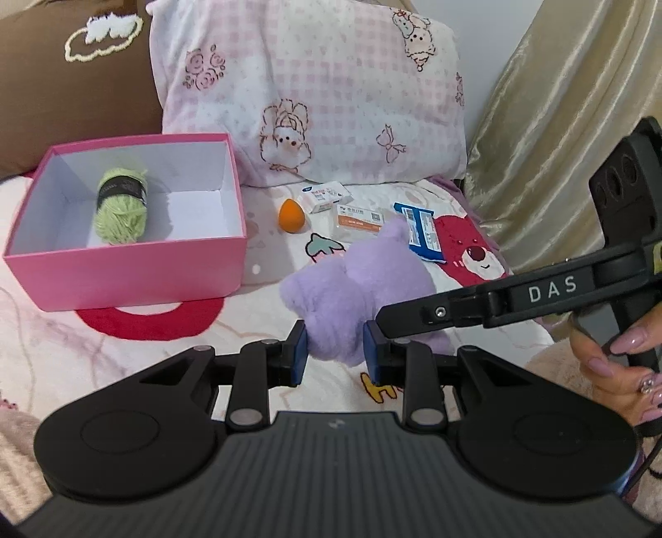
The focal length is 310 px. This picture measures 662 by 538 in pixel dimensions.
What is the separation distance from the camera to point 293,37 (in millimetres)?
424

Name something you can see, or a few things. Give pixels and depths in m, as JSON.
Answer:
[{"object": "pink box", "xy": [124, 269], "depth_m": 0.264}]

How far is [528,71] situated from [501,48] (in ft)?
0.374

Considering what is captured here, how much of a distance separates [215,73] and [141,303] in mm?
355

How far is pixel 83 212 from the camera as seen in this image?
35.8 centimetres

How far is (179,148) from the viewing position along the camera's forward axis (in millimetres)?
385

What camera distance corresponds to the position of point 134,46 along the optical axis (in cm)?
34.0

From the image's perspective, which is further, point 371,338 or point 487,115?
point 487,115

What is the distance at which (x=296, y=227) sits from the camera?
0.460 m

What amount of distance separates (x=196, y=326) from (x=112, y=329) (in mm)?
106

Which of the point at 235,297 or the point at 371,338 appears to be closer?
the point at 371,338

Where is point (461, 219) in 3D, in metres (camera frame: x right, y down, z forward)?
(0.273, -0.084, 0.626)

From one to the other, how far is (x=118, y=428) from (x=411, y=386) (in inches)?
2.84

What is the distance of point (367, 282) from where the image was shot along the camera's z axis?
0.171m

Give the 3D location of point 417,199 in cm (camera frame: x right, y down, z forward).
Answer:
(17.4, -12.3, 62.7)

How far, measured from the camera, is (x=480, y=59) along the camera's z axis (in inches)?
28.72

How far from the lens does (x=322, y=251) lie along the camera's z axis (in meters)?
0.465

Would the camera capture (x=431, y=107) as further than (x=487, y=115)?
No
